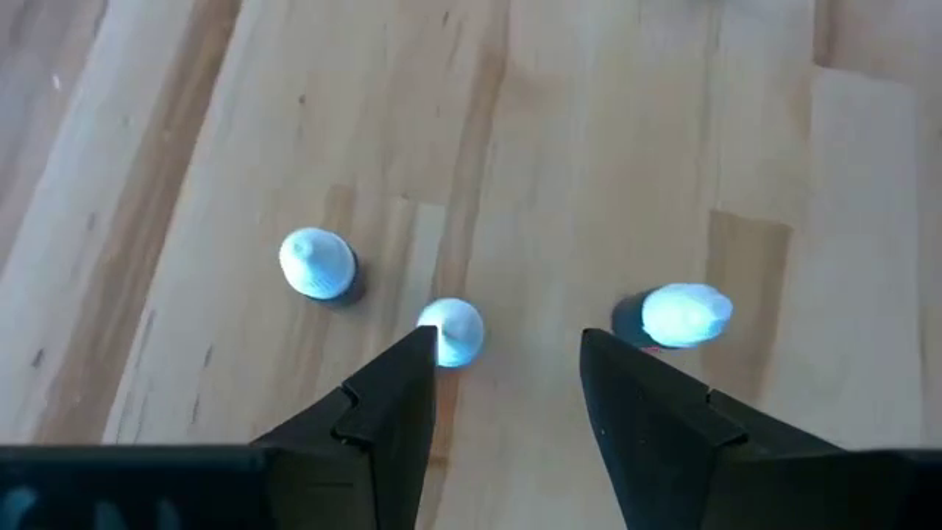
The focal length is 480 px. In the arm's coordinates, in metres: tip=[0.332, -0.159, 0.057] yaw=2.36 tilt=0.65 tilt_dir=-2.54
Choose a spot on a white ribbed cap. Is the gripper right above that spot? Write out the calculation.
White ribbed cap: at (449, 314)
Spot straight below the gripper: (485, 369)
Error right in the picture ≈ -0.013 m
Error up in the picture ≈ 0.016 m
Picture right, in the arm's axes = (cos(yaw), sin(yaw)) = (cos(2.36), sin(2.36)) = (-0.710, 0.704)
Picture up, in the arm's axes = (-sin(yaw), cos(yaw)) = (-0.704, -0.710)
Move = error right · picture right + error up · picture up = -0.013 · (-0.710, 0.704) + 0.016 · (-0.704, -0.710) = (-0.002, -0.021) m
New position = tip + move = (0.332, -0.159) + (-0.002, -0.021) = (0.330, -0.180) m
Distance to move = √((-0.002)² + (-0.021)²) = 0.021 m
Lined up (within 0.02 m)? 0.021 ≥ 0.02, so no
